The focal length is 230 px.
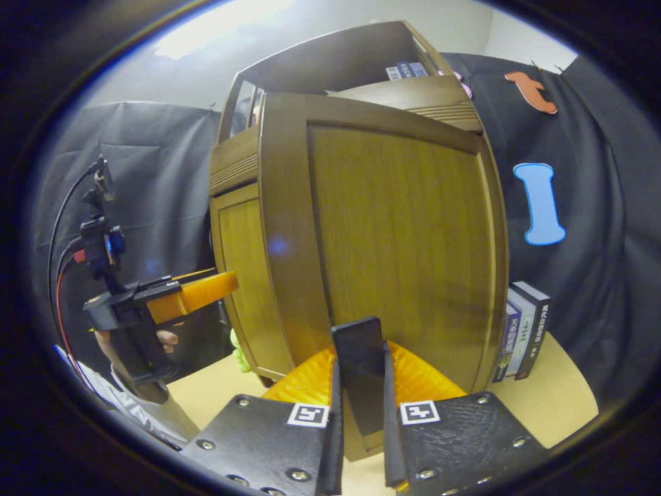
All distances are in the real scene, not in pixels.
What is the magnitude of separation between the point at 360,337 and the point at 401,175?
141mm

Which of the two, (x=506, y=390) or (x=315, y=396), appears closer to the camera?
(x=315, y=396)

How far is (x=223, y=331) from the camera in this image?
2.695 feet

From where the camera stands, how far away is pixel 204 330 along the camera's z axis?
29.72 inches

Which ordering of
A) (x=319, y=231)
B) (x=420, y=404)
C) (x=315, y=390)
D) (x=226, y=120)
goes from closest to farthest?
(x=420, y=404) < (x=315, y=390) < (x=319, y=231) < (x=226, y=120)

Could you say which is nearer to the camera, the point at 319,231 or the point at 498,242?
the point at 319,231

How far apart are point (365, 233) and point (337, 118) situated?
0.106m

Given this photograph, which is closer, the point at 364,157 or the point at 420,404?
the point at 420,404

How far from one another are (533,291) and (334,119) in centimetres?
54.4

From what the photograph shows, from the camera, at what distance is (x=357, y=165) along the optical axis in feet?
0.498

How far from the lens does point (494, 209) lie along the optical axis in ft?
0.656

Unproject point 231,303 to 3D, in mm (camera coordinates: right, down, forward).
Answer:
(-219, 133, 433)

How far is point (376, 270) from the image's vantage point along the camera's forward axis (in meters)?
0.159

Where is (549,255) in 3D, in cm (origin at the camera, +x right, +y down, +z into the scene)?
(65.5, 1.9, 41.6)

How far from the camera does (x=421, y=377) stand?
0.089 meters

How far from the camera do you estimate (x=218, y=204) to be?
0.425 m

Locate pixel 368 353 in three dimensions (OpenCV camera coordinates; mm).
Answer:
(21, 74, 120)

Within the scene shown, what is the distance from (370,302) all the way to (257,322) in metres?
0.327

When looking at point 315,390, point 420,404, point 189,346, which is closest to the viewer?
point 420,404

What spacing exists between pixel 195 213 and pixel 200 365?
0.701 metres

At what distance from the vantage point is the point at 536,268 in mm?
447

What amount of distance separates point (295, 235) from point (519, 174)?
0.706m

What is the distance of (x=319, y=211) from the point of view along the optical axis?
0.147 meters
